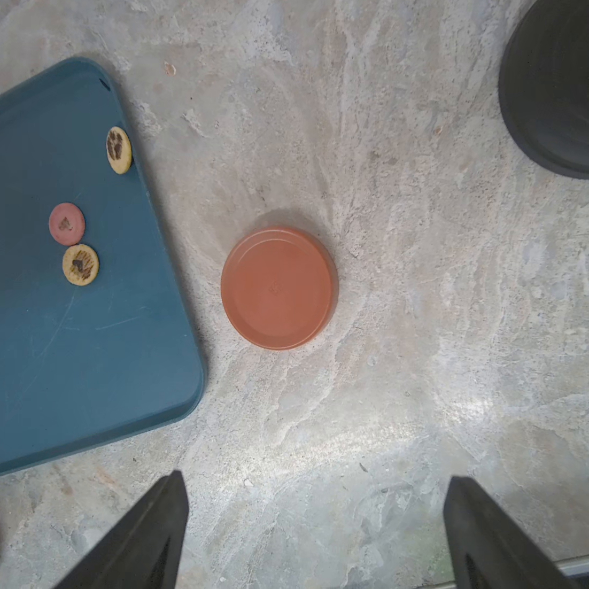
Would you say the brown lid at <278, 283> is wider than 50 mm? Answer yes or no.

Yes.

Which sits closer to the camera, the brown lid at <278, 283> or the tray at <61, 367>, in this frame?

The brown lid.

